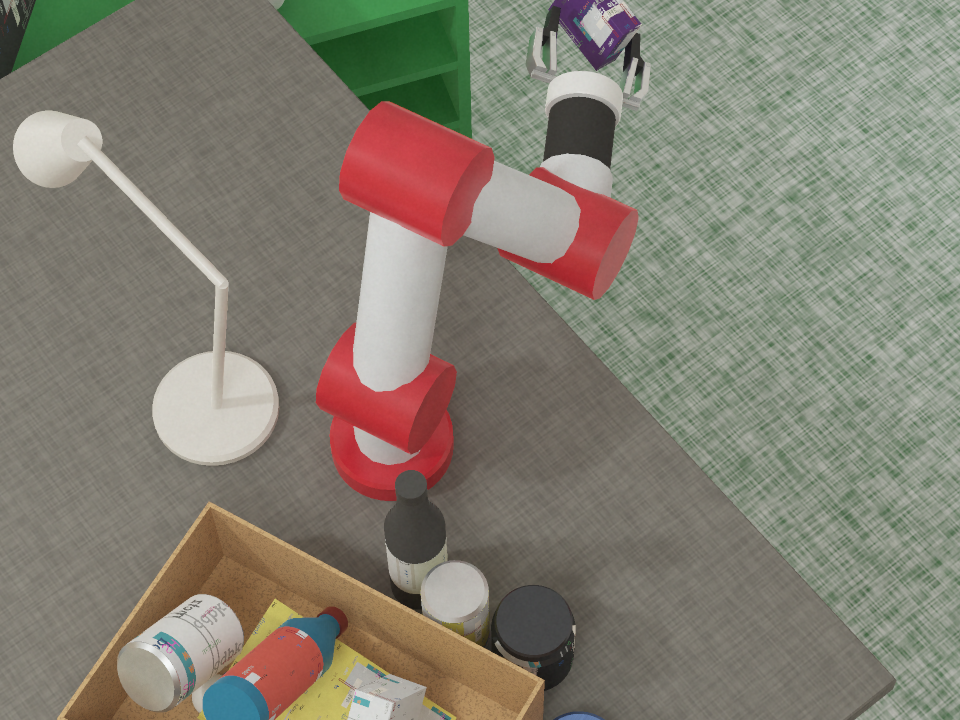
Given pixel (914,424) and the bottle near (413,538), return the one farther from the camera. Pixel (914,424)
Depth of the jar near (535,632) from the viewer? 6.9 feet
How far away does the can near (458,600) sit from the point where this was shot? 6.8 feet
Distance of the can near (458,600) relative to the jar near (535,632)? 0.3 feet
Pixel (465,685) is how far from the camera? 7.1 feet
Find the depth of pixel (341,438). 7.4 feet
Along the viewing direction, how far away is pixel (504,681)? 6.9 feet
